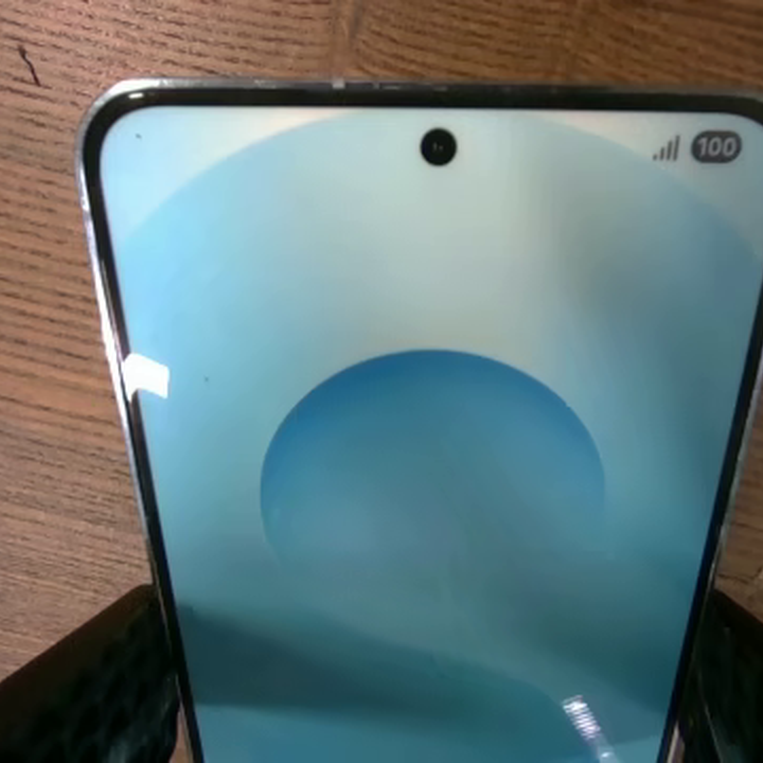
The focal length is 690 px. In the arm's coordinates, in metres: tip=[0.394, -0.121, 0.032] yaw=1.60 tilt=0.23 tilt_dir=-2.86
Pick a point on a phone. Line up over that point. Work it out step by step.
Phone: pixel (441, 282)
Going straight down, the gripper lands at: (425, 626)
Error right in the picture ≈ 0.002 m
Error up in the picture ≈ 0.049 m
Picture right, in the arm's axes = (cos(yaw), sin(yaw)) = (cos(1.60), sin(1.60)) = (-0.029, 1.000)
Picture up, in the arm's axes = (-sin(yaw), cos(yaw)) = (-1.000, -0.029)
Move = error right * picture right + error up * picture up = 0.002 * (-0.029, 1.000) + 0.049 * (-1.000, -0.029) = (-0.049, 0.001) m
Goal = tip + move = (0.394, -0.121) + (-0.049, 0.001) = (0.345, -0.120) m
Distance to move = sqrt((-0.049)^2 + 0.001^2) = 0.049 m
Lined up before the move (within 0.02 m)? 0.049 >= 0.02, so no
